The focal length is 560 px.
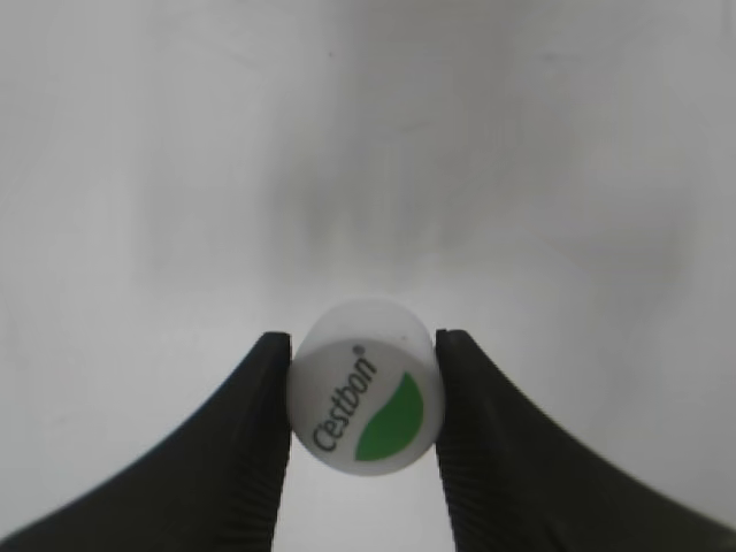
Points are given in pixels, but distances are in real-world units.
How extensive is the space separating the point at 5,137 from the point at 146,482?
0.113 metres

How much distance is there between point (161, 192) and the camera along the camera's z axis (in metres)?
0.145

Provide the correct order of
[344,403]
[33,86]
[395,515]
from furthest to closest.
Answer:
[395,515] → [33,86] → [344,403]

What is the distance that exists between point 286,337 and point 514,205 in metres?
0.068

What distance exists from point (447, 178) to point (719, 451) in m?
0.110

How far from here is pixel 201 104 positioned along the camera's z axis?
0.458 ft

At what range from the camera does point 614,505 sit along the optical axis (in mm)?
63

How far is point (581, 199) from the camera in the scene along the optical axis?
0.144 m

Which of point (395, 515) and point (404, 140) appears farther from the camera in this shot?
point (395, 515)

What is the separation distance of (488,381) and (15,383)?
0.136 meters

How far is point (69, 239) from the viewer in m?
0.148

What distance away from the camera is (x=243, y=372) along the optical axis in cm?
9.8

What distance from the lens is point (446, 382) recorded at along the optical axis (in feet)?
0.336

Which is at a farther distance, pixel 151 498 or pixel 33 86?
pixel 33 86

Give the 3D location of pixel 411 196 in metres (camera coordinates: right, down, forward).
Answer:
(0.010, -0.015, 0.144)

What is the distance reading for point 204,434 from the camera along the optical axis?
0.081m

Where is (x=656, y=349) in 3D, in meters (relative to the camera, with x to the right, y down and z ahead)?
(0.077, 0.025, 0.154)

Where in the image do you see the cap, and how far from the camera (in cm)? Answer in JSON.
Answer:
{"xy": [366, 403], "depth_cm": 10.0}
